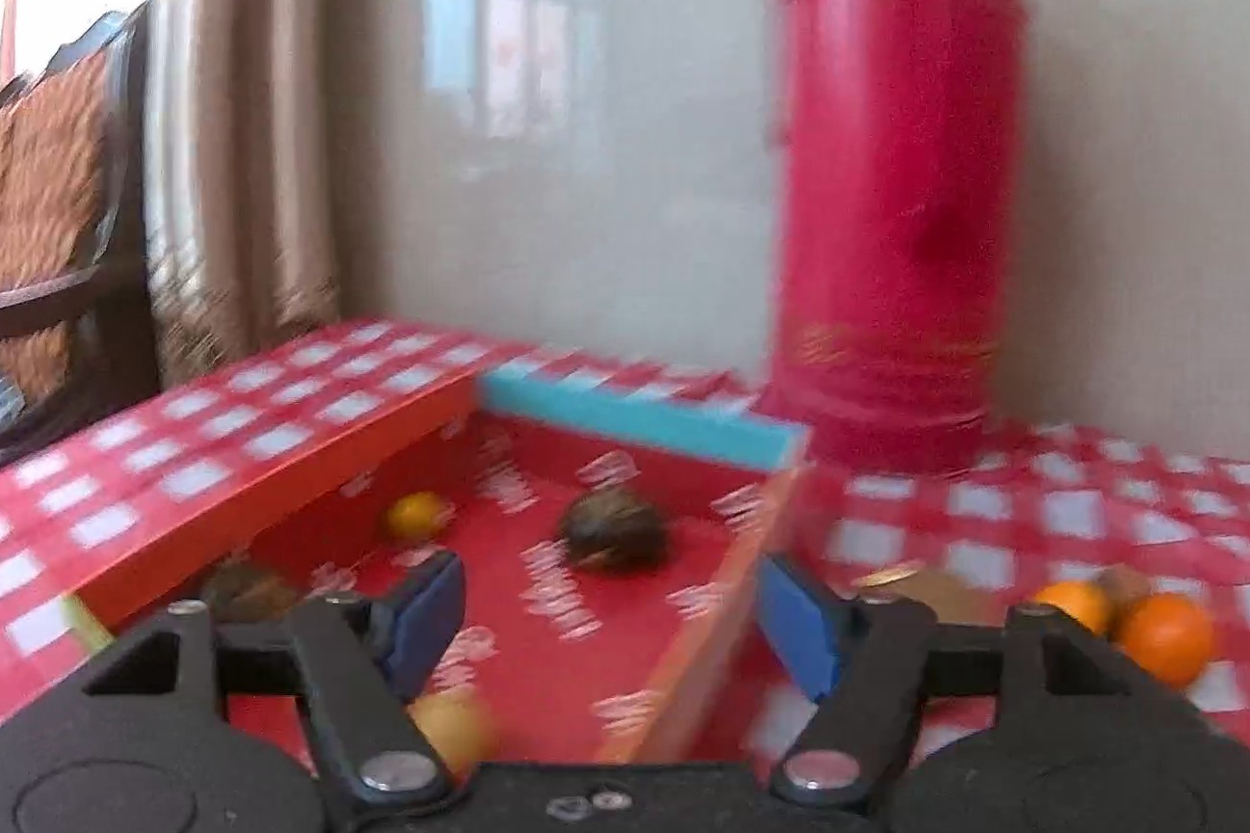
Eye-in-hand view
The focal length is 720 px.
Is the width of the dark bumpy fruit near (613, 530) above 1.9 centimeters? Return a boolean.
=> True
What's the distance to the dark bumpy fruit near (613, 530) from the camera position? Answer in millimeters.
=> 287 millimeters
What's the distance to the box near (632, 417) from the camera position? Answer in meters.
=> 0.332 meters
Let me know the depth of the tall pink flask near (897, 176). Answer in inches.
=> 12.8 inches
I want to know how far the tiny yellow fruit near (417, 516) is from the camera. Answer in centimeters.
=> 30.4 centimeters
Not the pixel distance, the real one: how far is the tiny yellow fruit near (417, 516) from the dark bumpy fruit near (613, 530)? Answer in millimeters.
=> 87 millimeters
